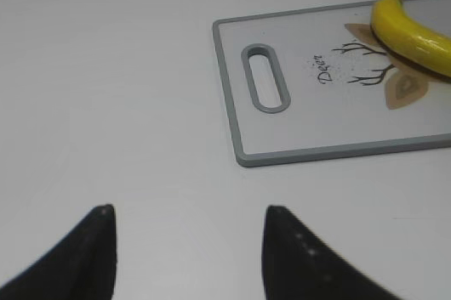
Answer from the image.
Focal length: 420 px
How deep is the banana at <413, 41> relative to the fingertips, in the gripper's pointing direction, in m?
0.344

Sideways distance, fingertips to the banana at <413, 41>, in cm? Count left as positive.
-23.9

